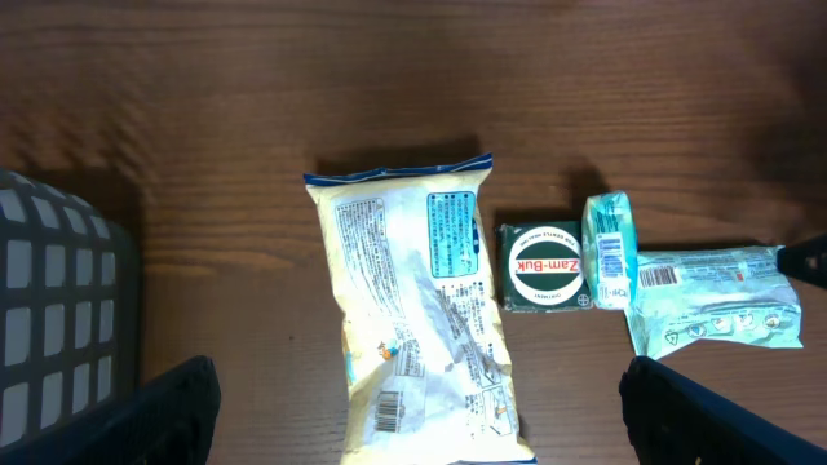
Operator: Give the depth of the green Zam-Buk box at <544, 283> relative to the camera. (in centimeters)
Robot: Around 29.6 cm.
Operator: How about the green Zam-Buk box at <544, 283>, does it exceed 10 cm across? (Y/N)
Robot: N
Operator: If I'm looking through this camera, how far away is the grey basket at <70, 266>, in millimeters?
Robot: Close to 235 mm.
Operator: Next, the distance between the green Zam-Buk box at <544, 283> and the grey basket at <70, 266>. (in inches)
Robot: About 11.5 in.
